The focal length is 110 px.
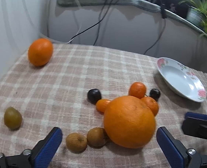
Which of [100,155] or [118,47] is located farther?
[118,47]

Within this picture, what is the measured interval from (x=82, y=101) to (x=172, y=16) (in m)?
0.522

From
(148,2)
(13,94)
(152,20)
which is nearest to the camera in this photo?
(13,94)

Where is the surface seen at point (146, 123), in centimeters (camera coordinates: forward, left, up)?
(10.9, -4.5, -4.1)

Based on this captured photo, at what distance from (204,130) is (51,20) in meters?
0.580

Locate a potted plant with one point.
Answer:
(202, 15)

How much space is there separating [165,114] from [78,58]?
0.798ft

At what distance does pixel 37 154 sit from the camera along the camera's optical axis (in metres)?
0.060

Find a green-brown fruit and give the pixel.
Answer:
(12, 118)

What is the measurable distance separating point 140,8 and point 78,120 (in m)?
0.466

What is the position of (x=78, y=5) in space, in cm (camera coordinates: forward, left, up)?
(37.3, 10.3, 32.3)

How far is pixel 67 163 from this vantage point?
11.2 centimetres

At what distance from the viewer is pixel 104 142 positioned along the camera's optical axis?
0.432ft

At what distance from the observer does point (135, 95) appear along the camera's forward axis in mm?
192

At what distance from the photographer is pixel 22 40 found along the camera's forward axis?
277 mm

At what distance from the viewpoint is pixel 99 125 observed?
0.528ft

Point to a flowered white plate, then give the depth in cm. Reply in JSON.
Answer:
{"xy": [181, 79], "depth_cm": 29.2}

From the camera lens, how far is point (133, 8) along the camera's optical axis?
385 mm

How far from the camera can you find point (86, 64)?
27.1cm

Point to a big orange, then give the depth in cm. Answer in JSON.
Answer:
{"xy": [129, 121], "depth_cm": 10.8}

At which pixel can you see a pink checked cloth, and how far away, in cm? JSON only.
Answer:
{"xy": [78, 75], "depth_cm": 23.9}

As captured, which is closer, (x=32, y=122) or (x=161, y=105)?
(x=32, y=122)
